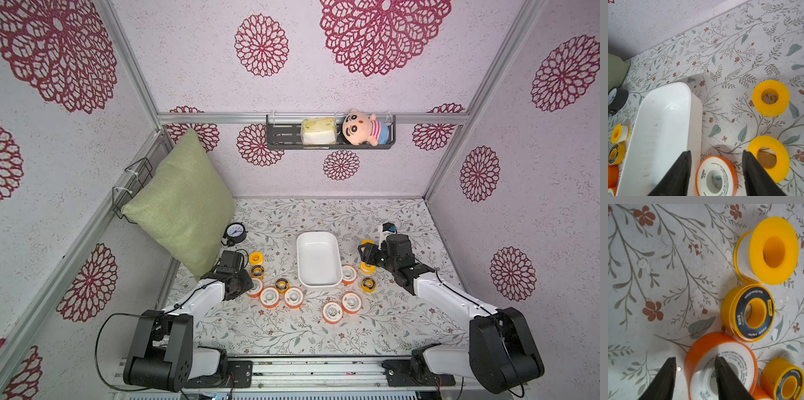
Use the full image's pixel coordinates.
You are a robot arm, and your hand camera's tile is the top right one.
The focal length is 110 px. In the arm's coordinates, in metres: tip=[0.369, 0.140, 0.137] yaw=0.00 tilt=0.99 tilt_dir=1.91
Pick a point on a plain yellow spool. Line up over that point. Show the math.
Plain yellow spool: at (781, 163)
Spot straight below the gripper: (748, 155)
Offset right in the image ≈ 0.051 m
Offset up in the image ≈ -0.008 m
Image right, in the arm's axes = (cos(yaw), sin(yaw)) = (cos(0.00), sin(0.00)) = (1.000, 0.000)
Image up, in the arm's axes = (-sin(yaw), cos(yaw)) = (0.000, 1.000)
Move = offset right × image right + offset up × image up = 0.051 × (1.000, 0.000) + (-0.008) × (0.000, 1.000) = (0.051, -0.008) m
Target = tip + move = (0.369, 0.140) + (0.051, -0.008) = (0.420, 0.132) m
Length of the move = √(0.051² + (-0.008)²) = 0.052 m
Lined up already (within 0.02 m)? 0.052 ≥ 0.02, so no
